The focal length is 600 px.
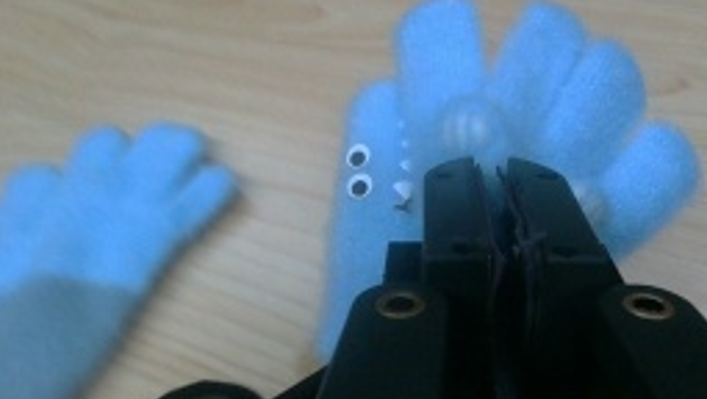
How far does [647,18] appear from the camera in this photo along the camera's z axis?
0.860ft

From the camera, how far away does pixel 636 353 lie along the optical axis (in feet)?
0.200

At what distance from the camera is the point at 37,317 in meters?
0.205

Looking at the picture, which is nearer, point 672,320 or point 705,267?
point 672,320

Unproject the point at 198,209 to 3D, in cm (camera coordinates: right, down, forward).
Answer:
(-5.5, 0.3, 22.6)

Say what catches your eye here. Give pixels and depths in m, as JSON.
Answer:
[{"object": "blue glove", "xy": [51, 300], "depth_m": 0.208}]

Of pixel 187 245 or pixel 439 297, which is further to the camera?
pixel 187 245

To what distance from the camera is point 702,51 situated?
24.8 cm

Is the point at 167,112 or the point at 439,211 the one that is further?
the point at 167,112

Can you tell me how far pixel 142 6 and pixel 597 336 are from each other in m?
0.288

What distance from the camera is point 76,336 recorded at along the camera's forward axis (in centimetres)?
20.3

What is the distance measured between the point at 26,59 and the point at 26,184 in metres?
0.077

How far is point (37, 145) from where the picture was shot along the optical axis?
264 millimetres

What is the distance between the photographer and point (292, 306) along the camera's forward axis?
0.212 m

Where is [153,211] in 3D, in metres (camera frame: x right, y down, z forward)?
(-0.070, 0.004, 0.225)

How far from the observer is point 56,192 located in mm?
240

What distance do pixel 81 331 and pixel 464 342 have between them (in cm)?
16.1

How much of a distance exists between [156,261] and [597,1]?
22.2 cm
